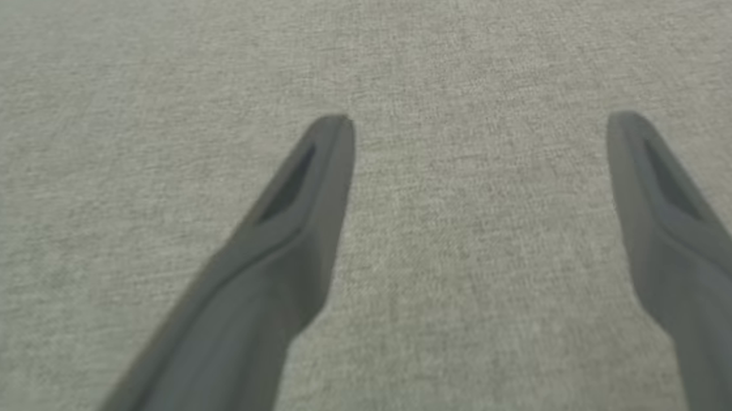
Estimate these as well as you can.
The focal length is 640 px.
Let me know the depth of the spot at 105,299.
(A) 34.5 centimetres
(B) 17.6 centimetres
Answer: B
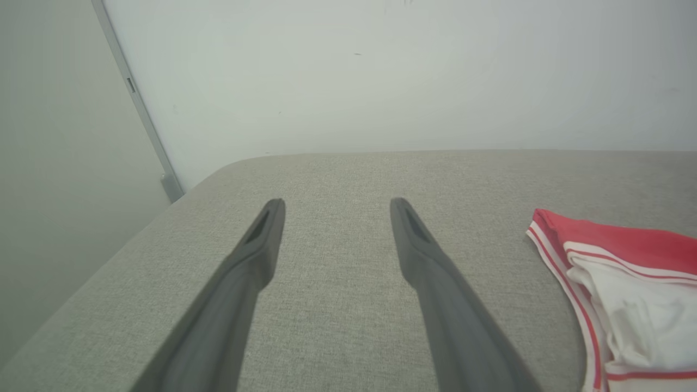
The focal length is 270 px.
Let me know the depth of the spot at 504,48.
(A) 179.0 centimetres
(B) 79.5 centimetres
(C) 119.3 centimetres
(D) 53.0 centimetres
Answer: D
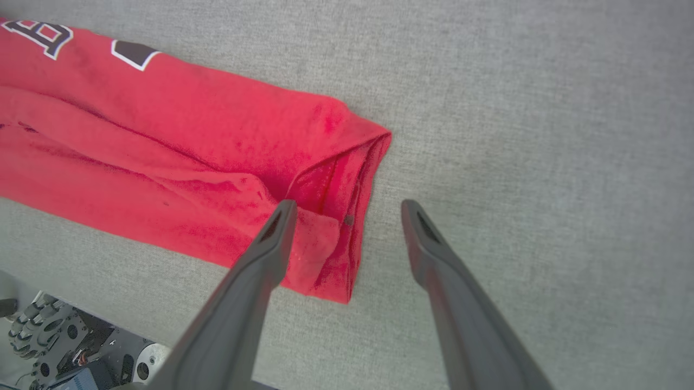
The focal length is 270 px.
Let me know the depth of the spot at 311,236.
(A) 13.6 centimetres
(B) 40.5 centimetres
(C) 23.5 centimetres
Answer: A
